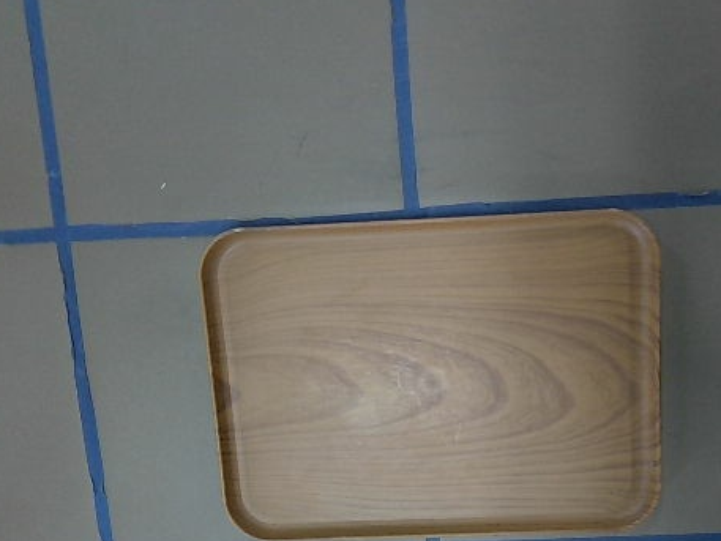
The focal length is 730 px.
the tray near (426, 373) measured width = 31.3 centimetres
